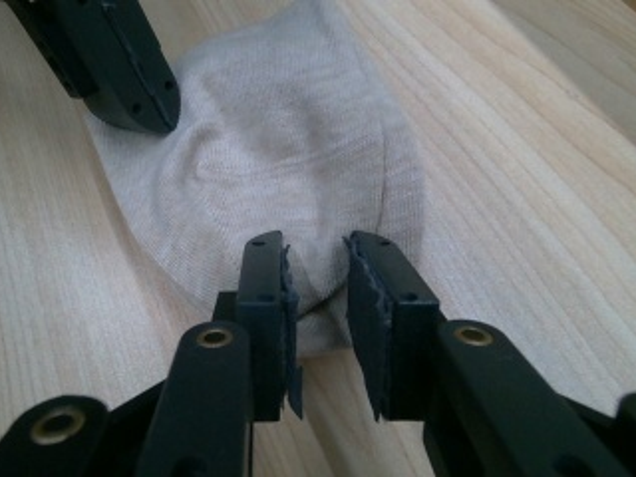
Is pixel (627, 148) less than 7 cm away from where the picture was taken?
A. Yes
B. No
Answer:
B
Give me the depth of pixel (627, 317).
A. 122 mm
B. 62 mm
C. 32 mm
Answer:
A
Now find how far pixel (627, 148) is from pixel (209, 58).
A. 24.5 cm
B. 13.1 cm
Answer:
B
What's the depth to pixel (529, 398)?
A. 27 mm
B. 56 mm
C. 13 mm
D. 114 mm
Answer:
B
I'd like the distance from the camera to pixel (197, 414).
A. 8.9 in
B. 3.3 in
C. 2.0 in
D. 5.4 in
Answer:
C
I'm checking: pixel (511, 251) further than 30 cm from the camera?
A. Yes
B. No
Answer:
B
